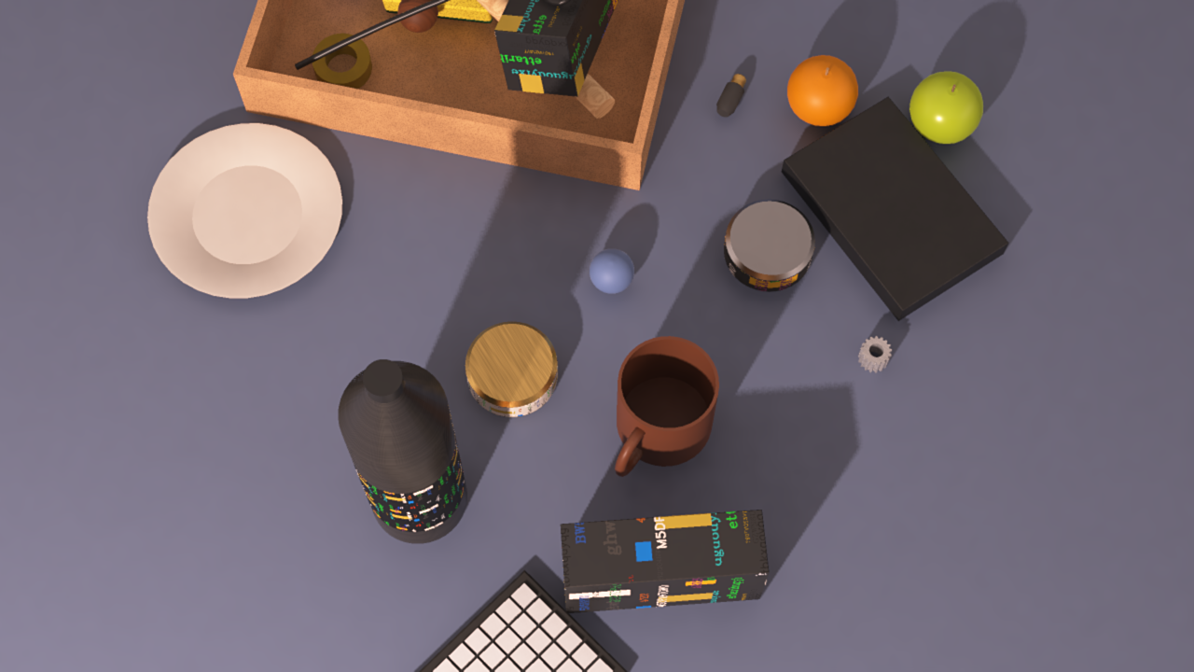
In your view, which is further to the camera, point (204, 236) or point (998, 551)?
point (204, 236)

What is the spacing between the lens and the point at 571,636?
1596mm

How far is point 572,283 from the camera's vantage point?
174.1cm

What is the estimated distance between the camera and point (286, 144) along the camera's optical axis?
1781 mm

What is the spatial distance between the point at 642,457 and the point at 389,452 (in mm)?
320

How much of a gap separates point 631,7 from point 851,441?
507 millimetres

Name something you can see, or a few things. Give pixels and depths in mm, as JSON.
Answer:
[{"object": "box", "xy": [894, 208], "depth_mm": 1741}, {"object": "mug", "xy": [666, 399], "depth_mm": 1692}]

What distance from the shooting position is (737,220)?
5.666 feet

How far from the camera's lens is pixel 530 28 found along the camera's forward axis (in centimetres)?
165.8

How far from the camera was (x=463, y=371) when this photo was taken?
1707 millimetres

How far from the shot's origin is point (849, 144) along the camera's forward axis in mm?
1766

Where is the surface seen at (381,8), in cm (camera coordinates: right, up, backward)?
(-22.0, 33.3, -185.1)

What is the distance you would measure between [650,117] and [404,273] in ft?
0.916

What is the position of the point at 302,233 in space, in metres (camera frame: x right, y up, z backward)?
(-0.284, 0.099, -1.752)

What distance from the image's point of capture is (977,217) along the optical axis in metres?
1.737

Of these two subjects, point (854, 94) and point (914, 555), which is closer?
point (914, 555)

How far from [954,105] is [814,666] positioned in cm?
55.2
